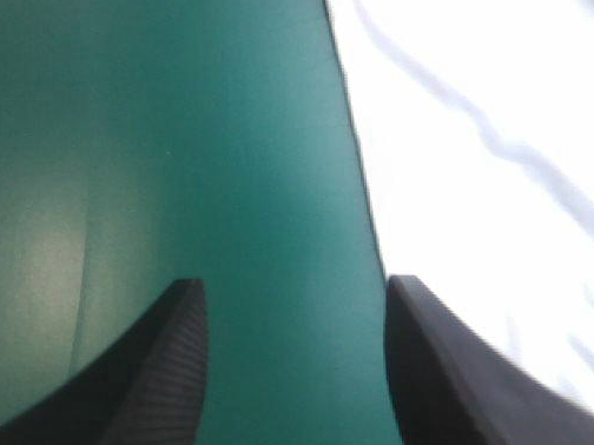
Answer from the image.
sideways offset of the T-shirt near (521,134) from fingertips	Right by 11.4 cm
